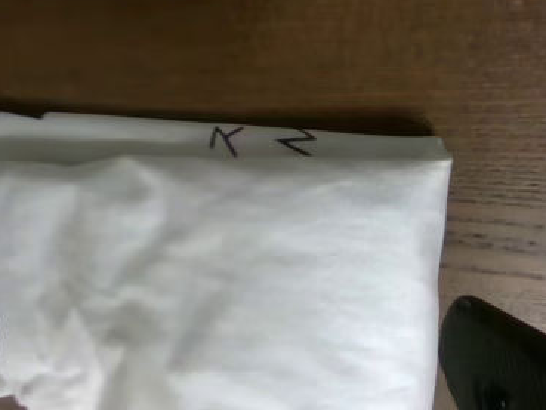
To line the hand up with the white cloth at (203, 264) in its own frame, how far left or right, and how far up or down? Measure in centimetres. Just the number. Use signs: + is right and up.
(-0.6, -5.1)
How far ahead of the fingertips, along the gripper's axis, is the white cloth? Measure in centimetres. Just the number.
7.9
